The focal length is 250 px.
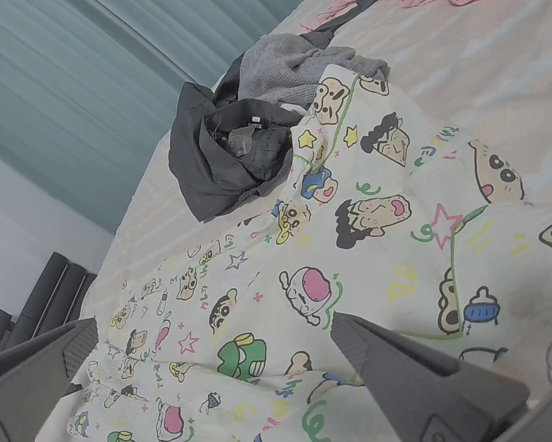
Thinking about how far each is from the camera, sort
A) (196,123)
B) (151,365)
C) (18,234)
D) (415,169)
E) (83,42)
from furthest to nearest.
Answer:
(18,234) → (83,42) → (196,123) → (151,365) → (415,169)

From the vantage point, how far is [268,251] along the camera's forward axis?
245mm

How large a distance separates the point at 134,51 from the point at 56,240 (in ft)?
5.602

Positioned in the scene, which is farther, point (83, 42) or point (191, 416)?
point (83, 42)

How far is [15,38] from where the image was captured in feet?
2.495

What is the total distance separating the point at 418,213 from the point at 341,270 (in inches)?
2.64

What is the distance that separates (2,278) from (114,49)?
1.914 meters

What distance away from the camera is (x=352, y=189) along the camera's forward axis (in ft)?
0.713

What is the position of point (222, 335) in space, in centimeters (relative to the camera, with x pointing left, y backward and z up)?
(4.4, -21.6, -10.4)

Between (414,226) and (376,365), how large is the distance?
0.120m

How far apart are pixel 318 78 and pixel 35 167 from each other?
92.62 inches

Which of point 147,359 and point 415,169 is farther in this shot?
point 147,359

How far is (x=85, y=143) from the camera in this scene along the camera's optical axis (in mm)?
1425

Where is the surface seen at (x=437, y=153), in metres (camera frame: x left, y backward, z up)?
(-0.109, -0.155, 0.041)

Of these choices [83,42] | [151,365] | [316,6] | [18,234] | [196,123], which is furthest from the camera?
[18,234]

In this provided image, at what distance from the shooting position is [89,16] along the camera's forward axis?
33.94 inches

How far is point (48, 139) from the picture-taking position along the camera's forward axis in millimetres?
1312

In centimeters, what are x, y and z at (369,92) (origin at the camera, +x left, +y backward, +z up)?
(-9.5, -22.6, 12.0)

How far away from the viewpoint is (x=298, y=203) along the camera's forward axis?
0.814ft

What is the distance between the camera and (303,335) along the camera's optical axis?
17.8 centimetres

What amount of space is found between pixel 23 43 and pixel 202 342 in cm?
200.6

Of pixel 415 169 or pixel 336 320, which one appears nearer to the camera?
pixel 336 320

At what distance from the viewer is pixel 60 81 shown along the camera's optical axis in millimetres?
1069
